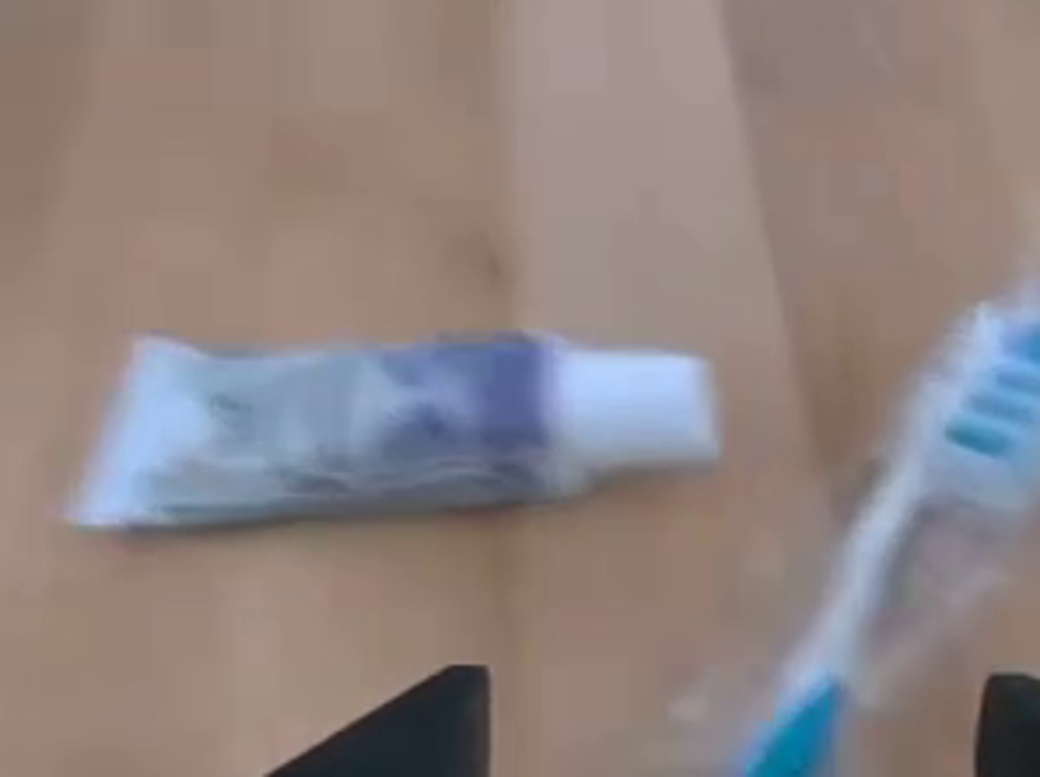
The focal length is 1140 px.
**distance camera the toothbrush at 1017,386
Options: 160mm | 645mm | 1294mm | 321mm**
160mm

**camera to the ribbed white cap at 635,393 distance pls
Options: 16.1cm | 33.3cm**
16.1cm

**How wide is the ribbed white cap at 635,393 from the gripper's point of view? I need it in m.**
0.023m

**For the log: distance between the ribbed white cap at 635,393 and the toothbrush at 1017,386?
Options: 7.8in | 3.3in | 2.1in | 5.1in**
2.1in

